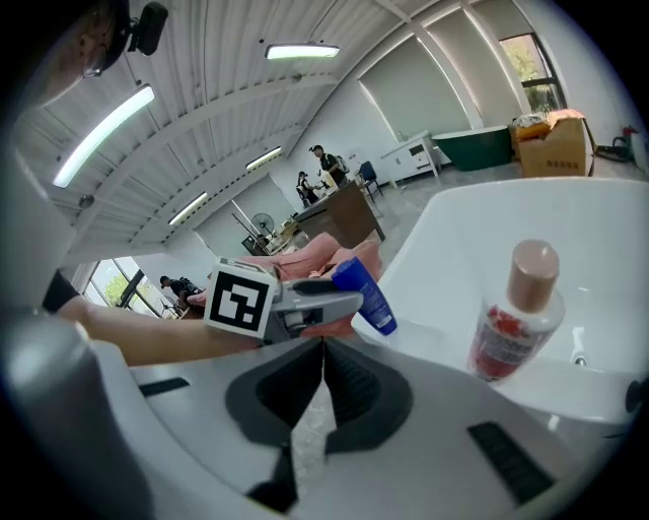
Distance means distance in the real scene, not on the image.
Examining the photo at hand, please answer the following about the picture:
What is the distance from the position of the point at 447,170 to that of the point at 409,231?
2218 mm

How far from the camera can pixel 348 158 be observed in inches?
154.92

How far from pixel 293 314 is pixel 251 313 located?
52 mm

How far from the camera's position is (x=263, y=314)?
0.16 meters

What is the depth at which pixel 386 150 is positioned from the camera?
3125 millimetres

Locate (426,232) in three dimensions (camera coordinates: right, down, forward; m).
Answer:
(0.353, -0.101, 0.477)

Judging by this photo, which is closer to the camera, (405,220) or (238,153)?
(405,220)

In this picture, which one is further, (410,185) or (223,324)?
(410,185)

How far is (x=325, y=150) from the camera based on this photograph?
13.792ft

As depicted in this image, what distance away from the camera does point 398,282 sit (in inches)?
15.16

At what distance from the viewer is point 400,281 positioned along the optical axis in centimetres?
38.6

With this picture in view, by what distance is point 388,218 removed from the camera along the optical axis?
2.18m

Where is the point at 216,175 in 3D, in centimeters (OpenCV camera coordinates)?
(-299.8, -234.1, 333.7)

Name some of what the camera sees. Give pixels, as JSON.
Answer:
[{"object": "pink bottle", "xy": [511, 315]}]

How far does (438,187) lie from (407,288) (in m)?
2.61

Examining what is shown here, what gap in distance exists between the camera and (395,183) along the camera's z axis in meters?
3.36

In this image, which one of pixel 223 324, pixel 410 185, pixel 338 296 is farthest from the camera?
pixel 410 185

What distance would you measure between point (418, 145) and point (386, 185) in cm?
162.1
